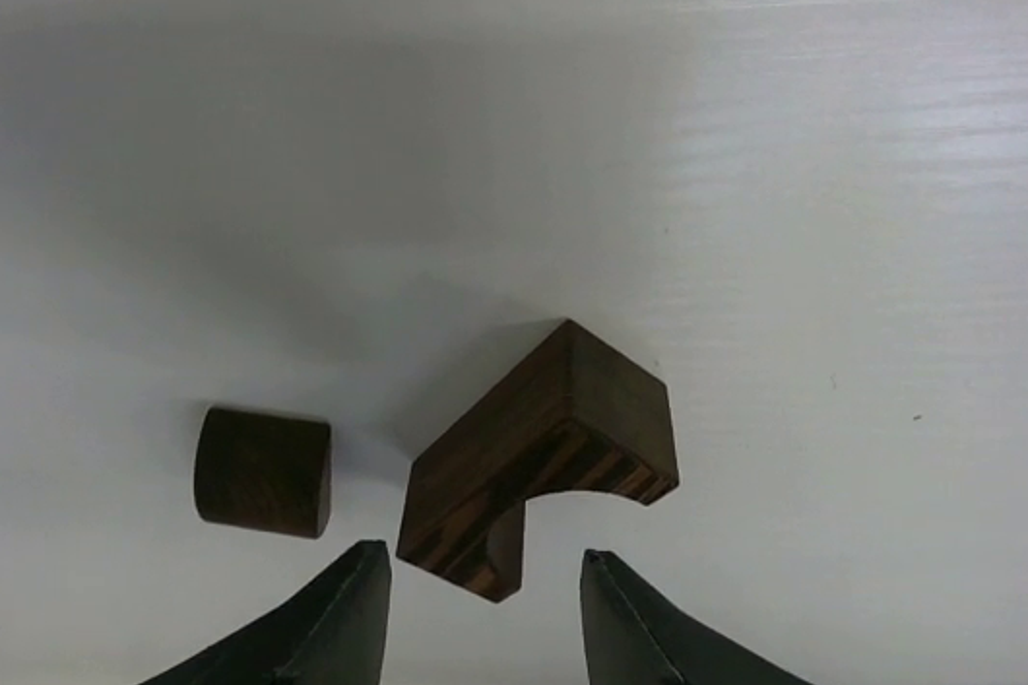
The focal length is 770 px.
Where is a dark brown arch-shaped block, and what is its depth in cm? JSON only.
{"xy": [577, 420], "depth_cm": 13.9}
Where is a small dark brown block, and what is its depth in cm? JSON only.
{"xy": [260, 466], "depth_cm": 17.9}
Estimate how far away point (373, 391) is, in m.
0.174
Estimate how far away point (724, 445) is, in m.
0.179
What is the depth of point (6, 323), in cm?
16.6
